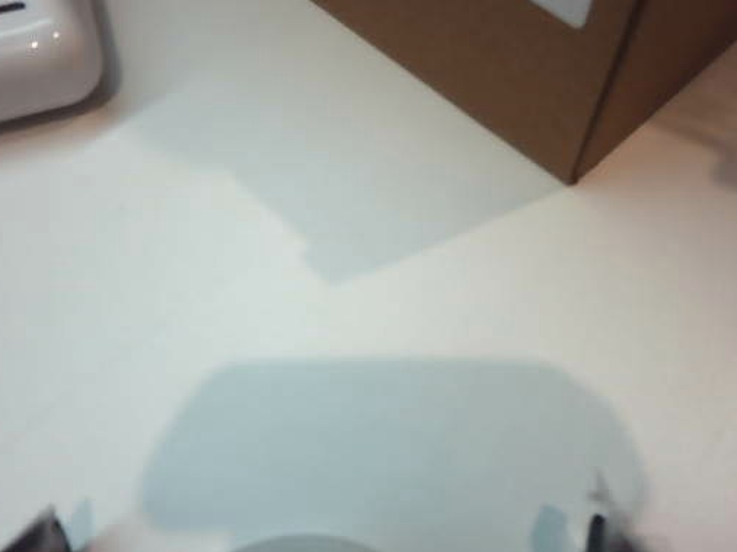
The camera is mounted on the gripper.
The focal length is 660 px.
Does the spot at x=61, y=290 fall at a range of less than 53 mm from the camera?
Nope
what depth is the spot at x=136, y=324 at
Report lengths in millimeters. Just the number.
120
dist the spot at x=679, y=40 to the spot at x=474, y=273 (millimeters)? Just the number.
57
